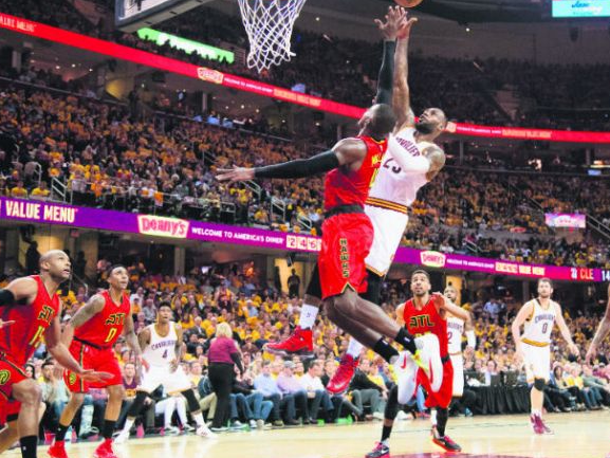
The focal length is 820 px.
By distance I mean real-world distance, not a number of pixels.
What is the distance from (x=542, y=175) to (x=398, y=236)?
3179 centimetres

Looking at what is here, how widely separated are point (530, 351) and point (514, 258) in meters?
18.1

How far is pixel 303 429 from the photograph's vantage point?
13.6 meters

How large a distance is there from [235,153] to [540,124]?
52.5 ft

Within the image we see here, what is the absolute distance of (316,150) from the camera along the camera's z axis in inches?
1240

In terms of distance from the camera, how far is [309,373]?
15.2 meters

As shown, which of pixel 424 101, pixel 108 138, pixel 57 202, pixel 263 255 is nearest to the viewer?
pixel 57 202

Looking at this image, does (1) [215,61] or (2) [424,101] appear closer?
(1) [215,61]

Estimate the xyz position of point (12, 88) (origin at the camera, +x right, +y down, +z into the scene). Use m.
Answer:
(-8.29, -3.98, 23.46)

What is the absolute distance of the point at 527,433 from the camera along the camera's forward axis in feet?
41.2

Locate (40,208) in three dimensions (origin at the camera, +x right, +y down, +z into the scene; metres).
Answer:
(-5.80, -0.44, 18.22)

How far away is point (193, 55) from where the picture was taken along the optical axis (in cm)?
2728

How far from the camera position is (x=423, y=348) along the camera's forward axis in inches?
285

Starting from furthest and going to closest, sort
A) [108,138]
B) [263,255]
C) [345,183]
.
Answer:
1. [263,255]
2. [108,138]
3. [345,183]

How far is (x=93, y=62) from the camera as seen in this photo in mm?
27963

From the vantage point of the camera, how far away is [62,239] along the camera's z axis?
2259 centimetres

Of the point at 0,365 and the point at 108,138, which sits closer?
the point at 0,365

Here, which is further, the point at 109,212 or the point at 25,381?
the point at 109,212

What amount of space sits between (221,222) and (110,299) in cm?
1279

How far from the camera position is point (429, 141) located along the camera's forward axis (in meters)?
7.86

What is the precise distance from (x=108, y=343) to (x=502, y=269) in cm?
2221

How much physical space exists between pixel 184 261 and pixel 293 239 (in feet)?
14.5

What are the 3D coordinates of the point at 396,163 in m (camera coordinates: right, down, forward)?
(0.83, -0.59, 7.40)
